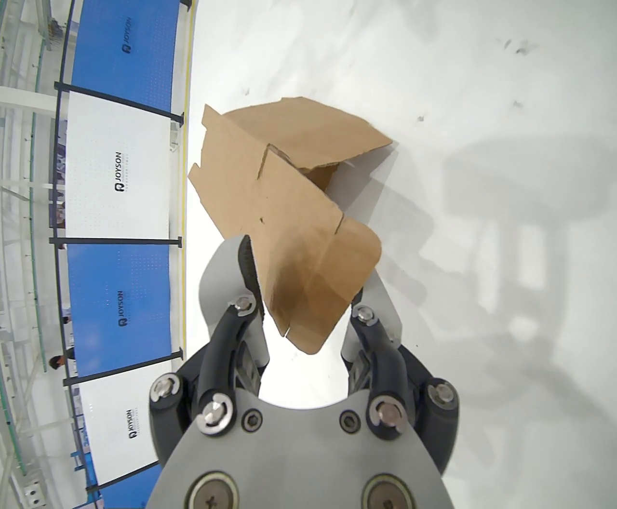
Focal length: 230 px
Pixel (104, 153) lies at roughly 81.2 inches from the camera.
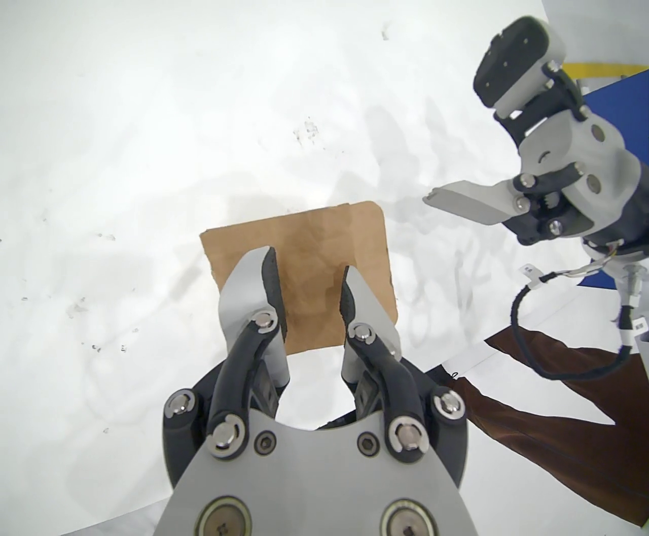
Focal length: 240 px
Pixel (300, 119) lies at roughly 8.7 inches from the camera.
